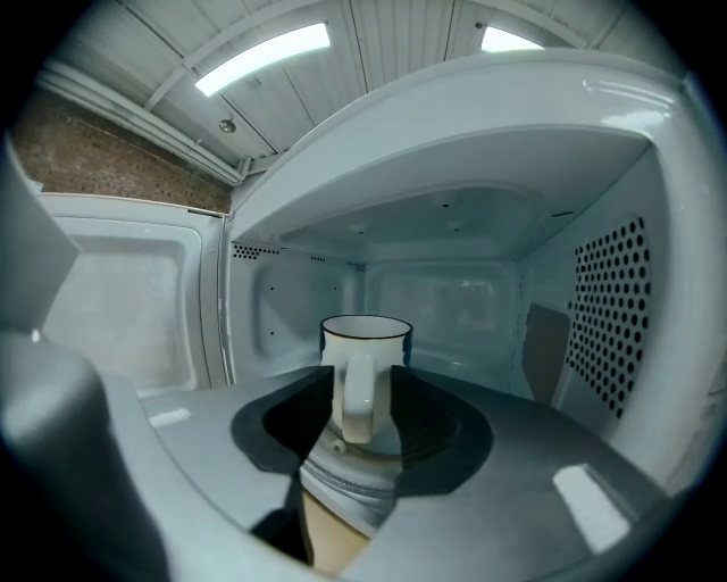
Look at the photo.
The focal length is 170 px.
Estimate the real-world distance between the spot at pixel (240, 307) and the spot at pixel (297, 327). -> From the spot at pixel (240, 307) to the spot at pixel (297, 327) it is 4.0 inches.
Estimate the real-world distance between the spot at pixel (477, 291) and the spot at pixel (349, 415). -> From the spot at pixel (477, 291) to the spot at pixel (349, 415) it is 10.4 inches.
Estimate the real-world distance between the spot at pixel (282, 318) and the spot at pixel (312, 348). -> From the spot at pixel (282, 318) to the spot at pixel (312, 348) it is 3.0 inches.
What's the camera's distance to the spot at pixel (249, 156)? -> From where the picture was taken, the spot at pixel (249, 156) is about 82.6 inches away.
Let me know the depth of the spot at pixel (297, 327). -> The distance between the camera and the spot at pixel (297, 327) comes out to 10.2 inches.
